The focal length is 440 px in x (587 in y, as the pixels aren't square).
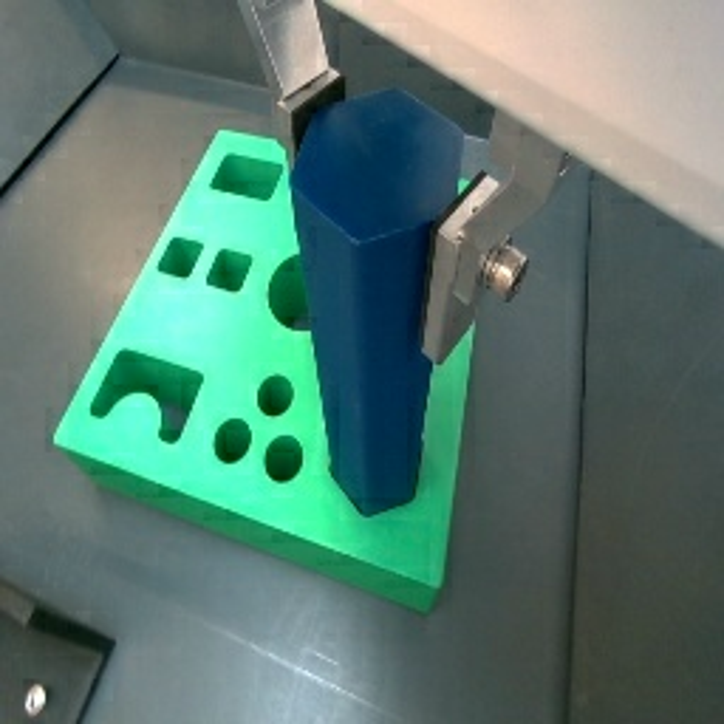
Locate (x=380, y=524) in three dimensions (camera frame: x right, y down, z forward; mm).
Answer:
(14, 63, 229)

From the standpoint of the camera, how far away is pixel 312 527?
0.229 meters

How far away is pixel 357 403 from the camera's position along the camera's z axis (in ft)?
0.522

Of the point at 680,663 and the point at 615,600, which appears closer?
the point at 680,663

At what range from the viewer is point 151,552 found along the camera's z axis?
27.4 cm

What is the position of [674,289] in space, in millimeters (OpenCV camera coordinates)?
(207, -35, 282)

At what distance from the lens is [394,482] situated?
0.680 feet

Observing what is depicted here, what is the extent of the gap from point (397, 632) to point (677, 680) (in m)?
0.133

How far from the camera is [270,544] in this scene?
10.09 inches

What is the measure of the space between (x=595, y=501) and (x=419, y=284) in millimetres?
205

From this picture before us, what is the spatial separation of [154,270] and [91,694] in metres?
0.197

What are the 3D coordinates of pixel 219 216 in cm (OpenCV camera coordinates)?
(-10.0, -8.1, 32.8)

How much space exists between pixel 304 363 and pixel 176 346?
3.24 inches

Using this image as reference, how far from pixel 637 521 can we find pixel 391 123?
0.218 m

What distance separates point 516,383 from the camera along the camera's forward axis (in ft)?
1.047

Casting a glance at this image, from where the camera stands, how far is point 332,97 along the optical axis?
13.9cm

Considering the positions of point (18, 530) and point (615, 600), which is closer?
point (615, 600)

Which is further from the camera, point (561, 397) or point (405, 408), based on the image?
point (561, 397)

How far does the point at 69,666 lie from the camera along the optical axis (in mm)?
244

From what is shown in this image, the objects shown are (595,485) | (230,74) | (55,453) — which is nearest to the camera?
(595,485)

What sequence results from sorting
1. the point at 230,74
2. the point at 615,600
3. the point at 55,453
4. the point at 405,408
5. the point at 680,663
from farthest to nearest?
1. the point at 230,74
2. the point at 55,453
3. the point at 615,600
4. the point at 680,663
5. the point at 405,408

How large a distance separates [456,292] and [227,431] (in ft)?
0.595

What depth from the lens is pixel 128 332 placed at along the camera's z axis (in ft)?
0.934
